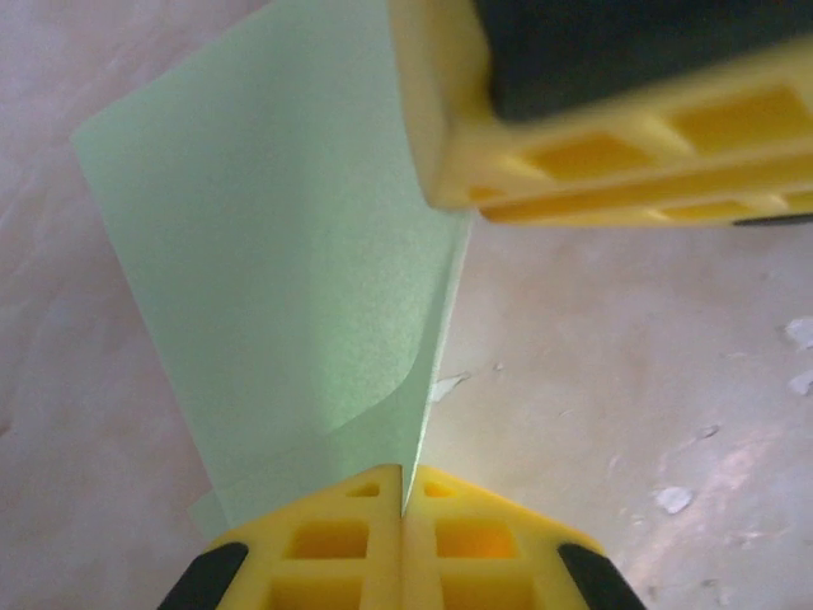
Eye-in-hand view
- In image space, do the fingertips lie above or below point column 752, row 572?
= above
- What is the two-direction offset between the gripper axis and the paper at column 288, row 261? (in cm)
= 2.8 left / 2.9 up
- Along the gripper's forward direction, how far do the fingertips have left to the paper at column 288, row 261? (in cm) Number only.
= 4.4
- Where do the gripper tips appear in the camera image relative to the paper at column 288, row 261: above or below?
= below
